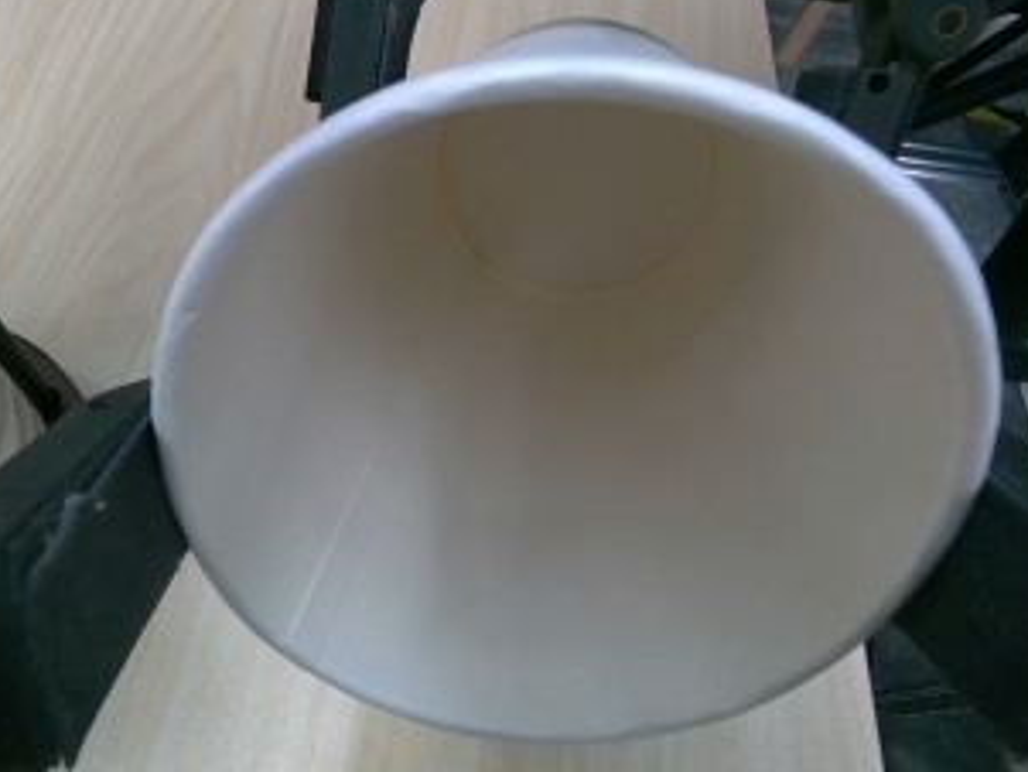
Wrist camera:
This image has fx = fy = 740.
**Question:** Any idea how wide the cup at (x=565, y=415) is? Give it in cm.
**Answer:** 7.7

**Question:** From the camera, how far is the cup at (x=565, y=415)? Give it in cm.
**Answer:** 12.6

